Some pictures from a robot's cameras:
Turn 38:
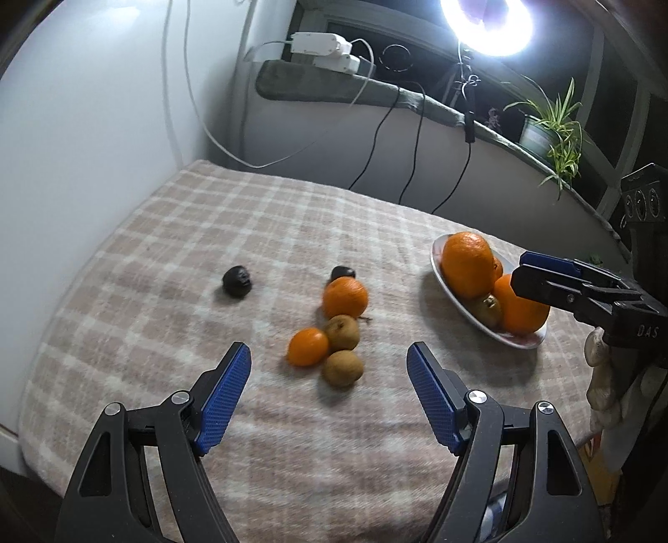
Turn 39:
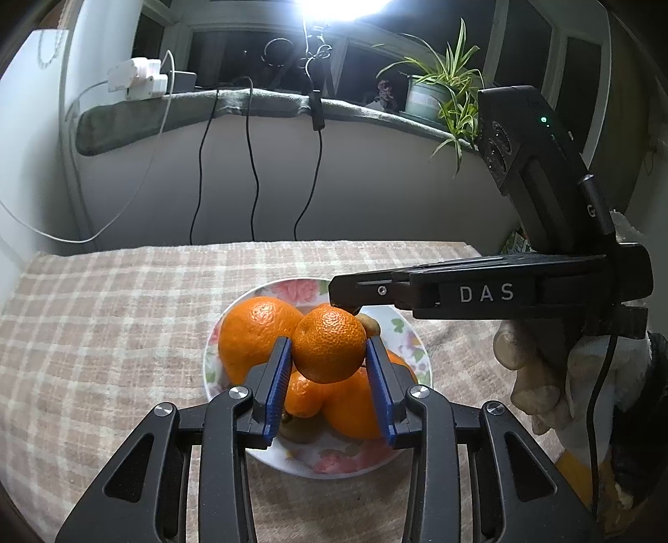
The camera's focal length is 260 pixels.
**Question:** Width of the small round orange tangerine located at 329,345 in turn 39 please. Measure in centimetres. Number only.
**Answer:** 3.5

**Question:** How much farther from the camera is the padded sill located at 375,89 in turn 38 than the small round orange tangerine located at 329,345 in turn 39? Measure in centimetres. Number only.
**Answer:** 28.3

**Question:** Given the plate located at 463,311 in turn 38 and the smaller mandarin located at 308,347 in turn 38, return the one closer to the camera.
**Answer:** smaller mandarin

